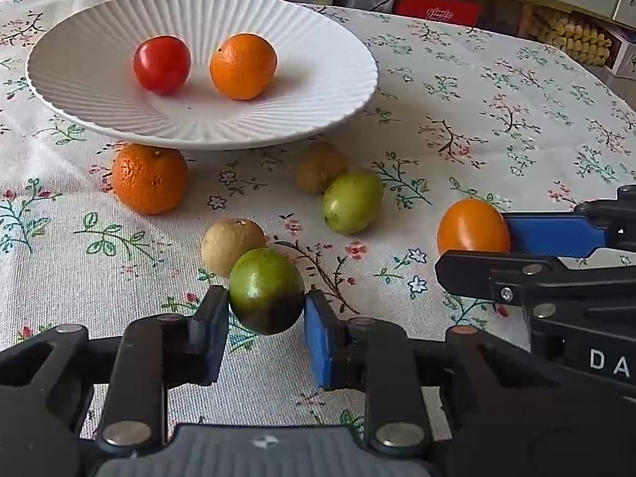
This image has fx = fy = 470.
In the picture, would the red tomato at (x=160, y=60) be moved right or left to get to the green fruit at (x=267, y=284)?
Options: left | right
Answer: right
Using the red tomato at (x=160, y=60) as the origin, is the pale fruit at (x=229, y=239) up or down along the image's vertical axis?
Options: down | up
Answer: down
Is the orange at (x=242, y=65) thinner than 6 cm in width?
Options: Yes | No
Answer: Yes
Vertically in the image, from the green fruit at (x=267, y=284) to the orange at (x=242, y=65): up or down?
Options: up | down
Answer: up
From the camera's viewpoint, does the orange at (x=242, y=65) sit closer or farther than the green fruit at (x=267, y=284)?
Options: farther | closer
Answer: farther
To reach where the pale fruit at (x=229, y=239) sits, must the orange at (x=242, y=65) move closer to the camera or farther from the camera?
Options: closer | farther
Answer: closer
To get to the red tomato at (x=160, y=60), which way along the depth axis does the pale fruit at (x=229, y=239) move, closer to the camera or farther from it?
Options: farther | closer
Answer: farther
